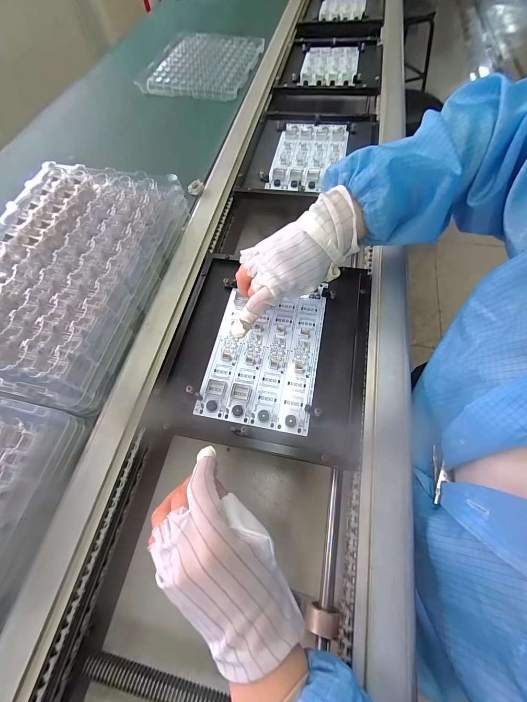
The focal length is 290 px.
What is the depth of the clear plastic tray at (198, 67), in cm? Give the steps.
Edge pixels: (134, 84), (264, 39)
True size ~ 32.9 cm
Size in the image = sqrt((264 - 134)**2 + (84 - 39)**2) = 138 px
Depth = focal length * true size / size in the image = 290 * 32.9 / 138 = 69.1 cm
